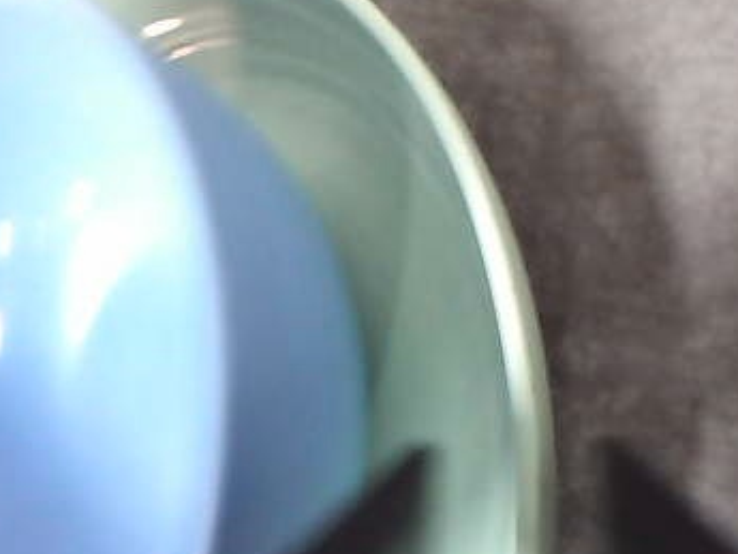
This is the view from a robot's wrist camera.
The gripper's remaining advance to be level with the bowl located at <229, 3> is 3.4 inches.
The horizontal and vertical correction to target the bowl located at <229, 3> is 2.2 inches left and 1.9 inches up.
